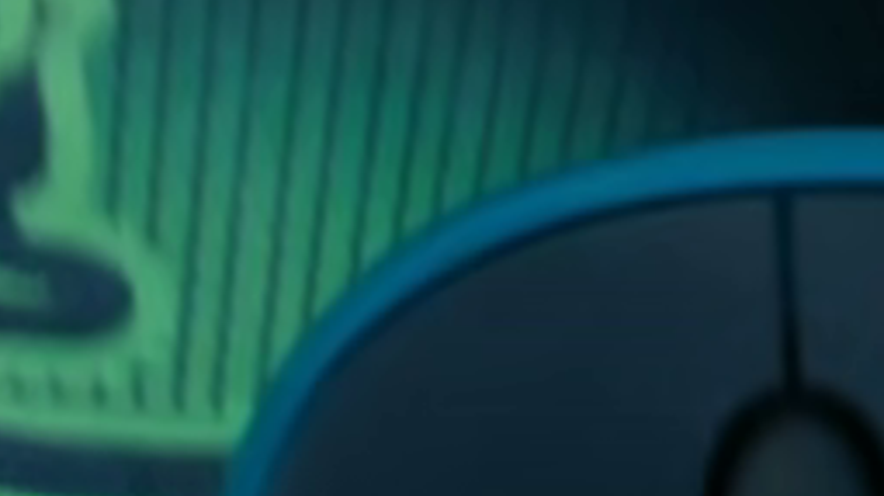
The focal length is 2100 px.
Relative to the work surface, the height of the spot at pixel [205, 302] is 0.00 meters.
